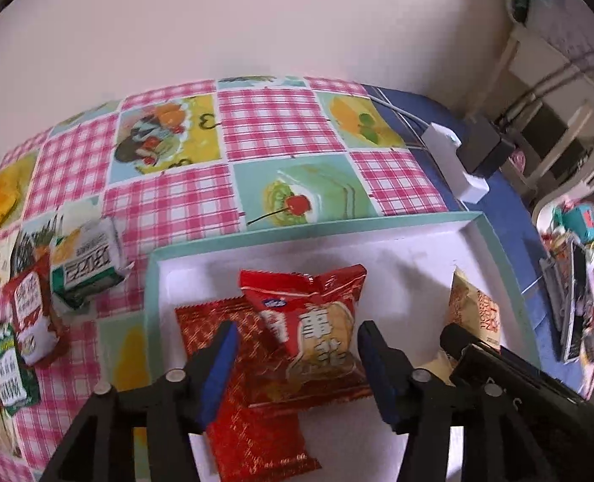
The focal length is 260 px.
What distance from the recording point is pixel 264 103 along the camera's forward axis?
280mm

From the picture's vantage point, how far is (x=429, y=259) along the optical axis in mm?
207

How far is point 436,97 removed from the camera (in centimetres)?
42.8

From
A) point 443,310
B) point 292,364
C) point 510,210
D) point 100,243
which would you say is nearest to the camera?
point 292,364

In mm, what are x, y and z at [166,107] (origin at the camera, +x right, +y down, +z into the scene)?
(-154, -163, 251)

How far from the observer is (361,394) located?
0.403 feet

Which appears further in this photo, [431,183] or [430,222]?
[431,183]

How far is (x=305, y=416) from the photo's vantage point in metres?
0.132

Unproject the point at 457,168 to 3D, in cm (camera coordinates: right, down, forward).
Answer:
(19.2, -9.1, 26.1)

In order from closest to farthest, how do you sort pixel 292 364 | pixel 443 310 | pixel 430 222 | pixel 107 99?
pixel 292 364 < pixel 443 310 < pixel 430 222 < pixel 107 99

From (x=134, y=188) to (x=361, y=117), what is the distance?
283 millimetres

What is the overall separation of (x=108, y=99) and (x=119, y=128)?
0.087 meters

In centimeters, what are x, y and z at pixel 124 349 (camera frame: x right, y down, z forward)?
(-11.8, 7.1, 13.5)

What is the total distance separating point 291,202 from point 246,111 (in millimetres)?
138

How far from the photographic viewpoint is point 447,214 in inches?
8.04

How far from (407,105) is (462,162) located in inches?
7.10

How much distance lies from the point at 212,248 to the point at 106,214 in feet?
0.397

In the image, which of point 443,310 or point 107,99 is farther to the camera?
point 107,99

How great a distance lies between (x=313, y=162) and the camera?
0.812ft

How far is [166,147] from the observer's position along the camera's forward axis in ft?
0.747

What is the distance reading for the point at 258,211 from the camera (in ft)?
0.682

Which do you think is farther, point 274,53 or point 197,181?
point 274,53

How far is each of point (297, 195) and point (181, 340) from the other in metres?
0.149
